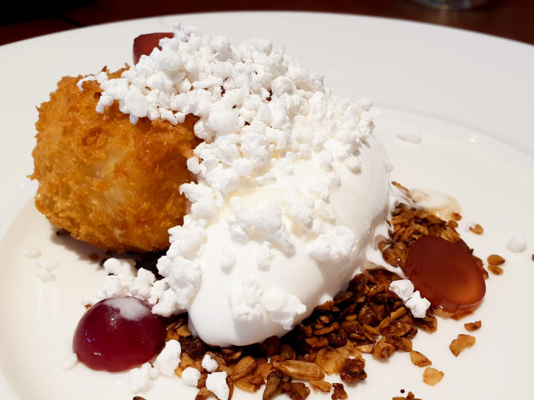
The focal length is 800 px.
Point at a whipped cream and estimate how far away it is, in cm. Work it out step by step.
Position in the image: (256, 186)
Endpoints: (222, 37), (287, 330)
Size in pixels = √((287 − 222)² + (330 − 37)²) = 300 px
Actual size ≈ 7.6 cm
Distance = focal length × actual size ÷ size in pixels = 800 × 7.6 ÷ 300 = 20.3 cm
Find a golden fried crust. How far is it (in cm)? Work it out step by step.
Position in the image: (110, 170)
Endpoints: (38, 108), (170, 227)
Size in pixels = √((170 − 38)² + (227 − 108)²) = 178 px
Actual size ≈ 4.7 cm
Distance = focal length × actual size ÷ size in pixels = 800 × 4.7 ÷ 178 = 21.1 cm
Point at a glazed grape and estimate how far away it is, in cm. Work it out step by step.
Position in the image: (119, 335)
Endpoints: (73, 344), (164, 324)
Size in pixels = √((164 − 73)² + (344 − 324)²) = 93 px
Actual size ≈ 2.3 cm
Distance = focal length × actual size ÷ size in pixels = 800 × 2.3 ÷ 93 = 19.8 cm
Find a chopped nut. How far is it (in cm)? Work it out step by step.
Position in the image: (300, 370)
Endpoints: (271, 364), (325, 374)
Size in pixels = √((325 − 271)² + (374 − 364)²) = 55 px
Actual size ≈ 1.3 cm
Distance = focal length × actual size ÷ size in pixels = 800 × 1.3 ÷ 55 = 18.9 cm
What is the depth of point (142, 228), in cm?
21.1
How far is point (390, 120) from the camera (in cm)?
28.5
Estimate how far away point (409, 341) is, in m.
0.21
